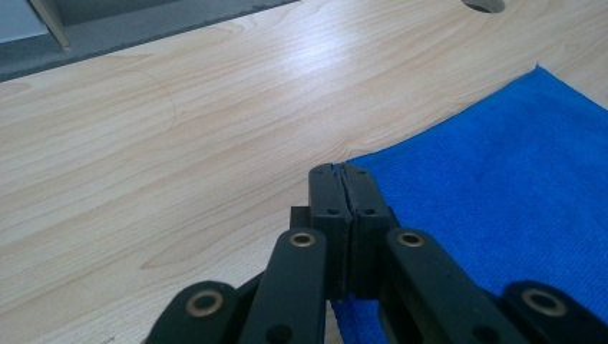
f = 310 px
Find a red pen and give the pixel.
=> not found
Find the blue cloth. Give the pixel, then the depth in millimeters.
=> [501, 178], 202 mm
